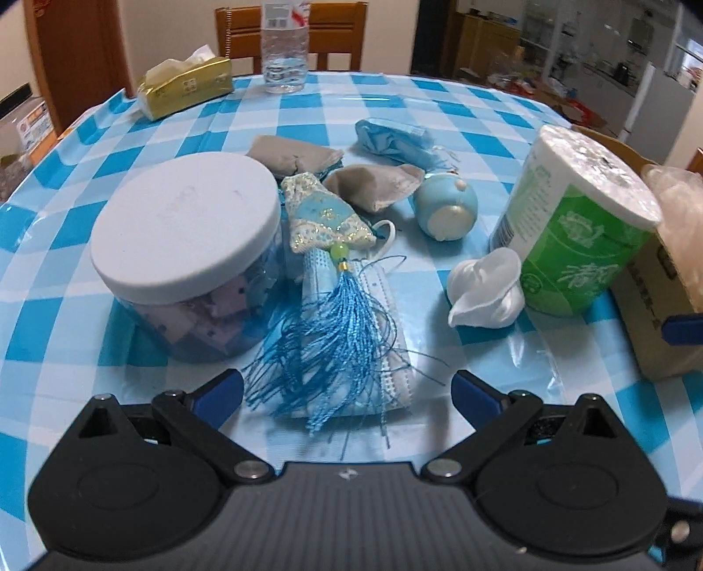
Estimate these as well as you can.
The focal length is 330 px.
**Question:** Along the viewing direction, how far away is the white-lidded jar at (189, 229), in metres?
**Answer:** roughly 0.123 m

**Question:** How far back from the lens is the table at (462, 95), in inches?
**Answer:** roughly 17.8 in

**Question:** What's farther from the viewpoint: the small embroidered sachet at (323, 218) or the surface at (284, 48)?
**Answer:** the surface at (284, 48)

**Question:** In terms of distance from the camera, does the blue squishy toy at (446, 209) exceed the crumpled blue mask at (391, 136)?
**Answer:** no

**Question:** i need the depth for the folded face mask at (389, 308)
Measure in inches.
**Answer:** roughly 6.1 in

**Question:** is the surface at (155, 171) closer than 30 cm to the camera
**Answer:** yes

